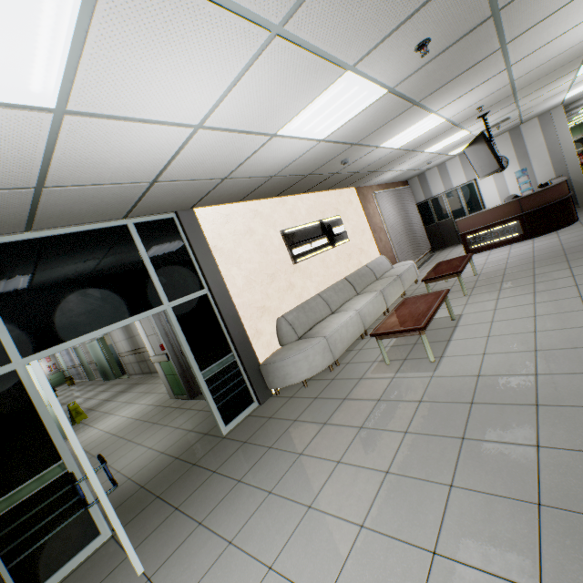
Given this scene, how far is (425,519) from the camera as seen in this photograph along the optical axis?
6.41 feet

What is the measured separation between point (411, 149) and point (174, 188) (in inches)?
225

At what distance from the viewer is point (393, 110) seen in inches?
154

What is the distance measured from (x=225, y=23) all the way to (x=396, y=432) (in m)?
3.43

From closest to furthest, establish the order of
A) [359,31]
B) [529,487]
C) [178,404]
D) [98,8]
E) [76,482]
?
[98,8]
[529,487]
[359,31]
[76,482]
[178,404]

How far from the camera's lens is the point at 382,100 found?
346 centimetres

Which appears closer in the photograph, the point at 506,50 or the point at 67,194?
the point at 67,194

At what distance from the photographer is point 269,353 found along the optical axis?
5059 millimetres

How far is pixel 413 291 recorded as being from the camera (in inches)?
306

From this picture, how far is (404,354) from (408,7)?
153 inches

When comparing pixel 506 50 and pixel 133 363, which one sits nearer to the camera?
pixel 506 50

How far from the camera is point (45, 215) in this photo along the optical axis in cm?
291

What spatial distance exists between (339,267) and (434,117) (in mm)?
3509

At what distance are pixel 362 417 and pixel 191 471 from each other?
222 cm

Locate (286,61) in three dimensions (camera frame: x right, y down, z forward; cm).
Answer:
(-4, -167, 212)

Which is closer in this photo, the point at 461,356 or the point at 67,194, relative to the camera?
the point at 67,194

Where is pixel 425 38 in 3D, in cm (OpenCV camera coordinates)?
(118, -222, 255)

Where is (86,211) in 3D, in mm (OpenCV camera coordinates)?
(-2250, -873, 3193)

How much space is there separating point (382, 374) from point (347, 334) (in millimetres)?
1261

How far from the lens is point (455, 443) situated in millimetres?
2459

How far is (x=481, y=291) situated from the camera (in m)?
5.68

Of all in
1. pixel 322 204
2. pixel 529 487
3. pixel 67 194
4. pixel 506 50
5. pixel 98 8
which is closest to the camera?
pixel 98 8

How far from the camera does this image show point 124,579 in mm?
2453
